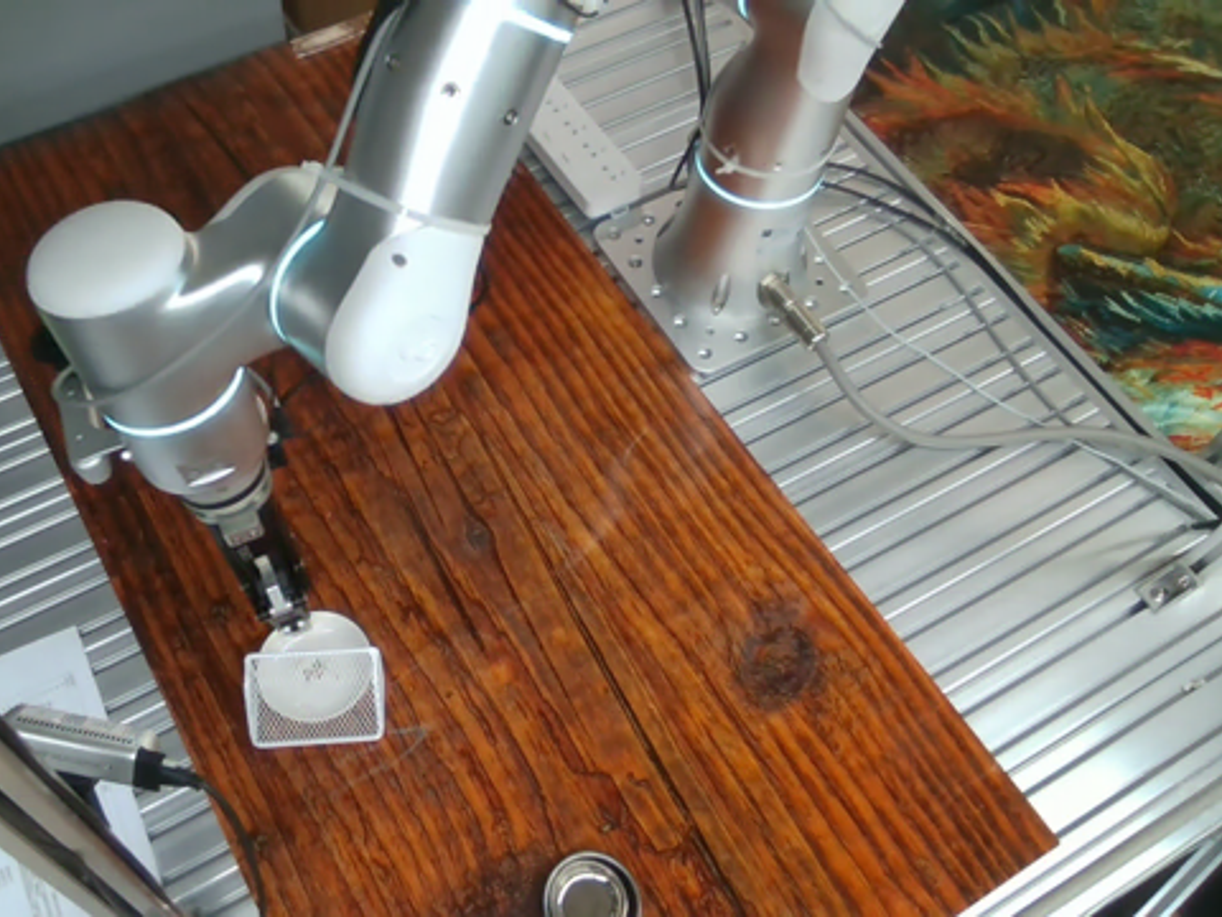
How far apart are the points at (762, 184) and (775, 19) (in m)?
0.18
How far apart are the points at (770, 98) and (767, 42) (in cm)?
5.2
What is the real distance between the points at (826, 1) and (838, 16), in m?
0.02
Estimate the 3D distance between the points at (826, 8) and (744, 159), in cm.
18.4
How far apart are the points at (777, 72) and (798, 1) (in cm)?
7.7
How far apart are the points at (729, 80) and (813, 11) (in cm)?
13.4
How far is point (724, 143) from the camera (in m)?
1.07
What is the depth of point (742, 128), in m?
1.04
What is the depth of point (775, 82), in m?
0.99
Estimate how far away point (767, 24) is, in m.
0.95
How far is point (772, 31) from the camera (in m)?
0.95
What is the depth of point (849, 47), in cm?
94.3
